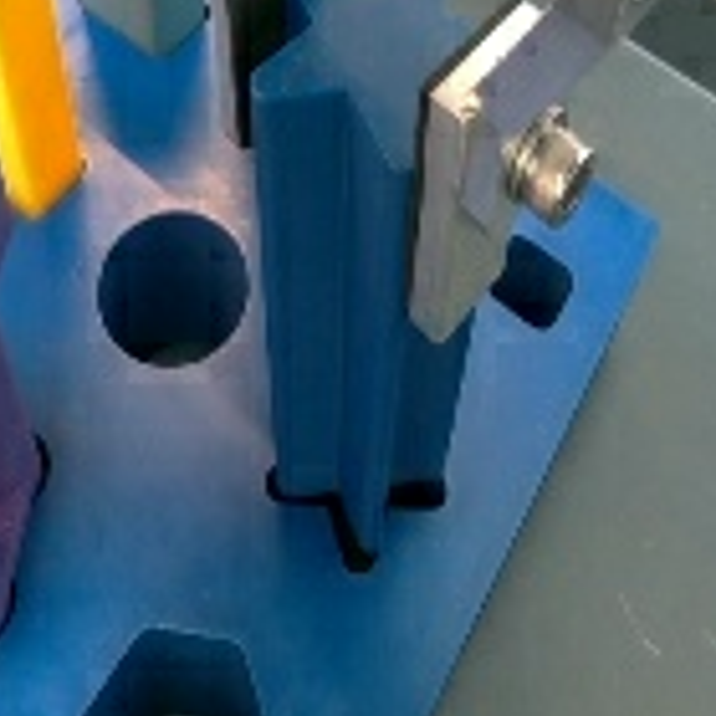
Query: Give me the depth of point 242,28.
Result: 0.140m
Query: Give the depth of point 503,79 relative to the camera.
Result: 0.105m
Query: Along the viewing direction, how far away is point 386,427?
Result: 0.160m
Query: How far off is point 677,698 from point 687,99?
Result: 0.211m
